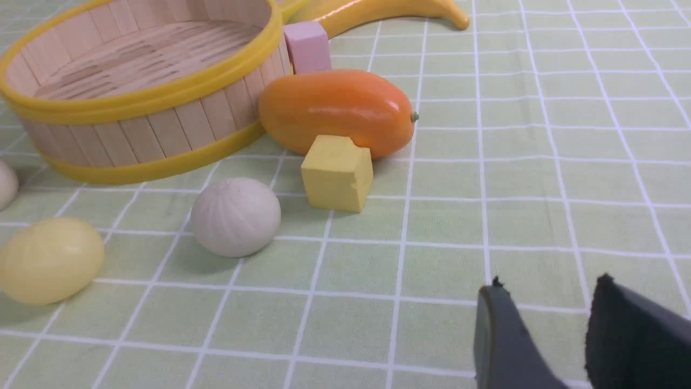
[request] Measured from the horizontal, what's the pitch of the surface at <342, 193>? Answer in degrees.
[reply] 89 deg
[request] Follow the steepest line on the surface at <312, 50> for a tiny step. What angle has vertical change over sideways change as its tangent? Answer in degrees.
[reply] 85 deg
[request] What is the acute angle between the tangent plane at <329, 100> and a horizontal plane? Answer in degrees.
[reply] 39 deg
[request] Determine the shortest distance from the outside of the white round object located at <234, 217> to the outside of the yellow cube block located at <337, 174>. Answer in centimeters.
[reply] 2.1 cm
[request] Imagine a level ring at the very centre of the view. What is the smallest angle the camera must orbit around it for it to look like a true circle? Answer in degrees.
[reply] 48 deg
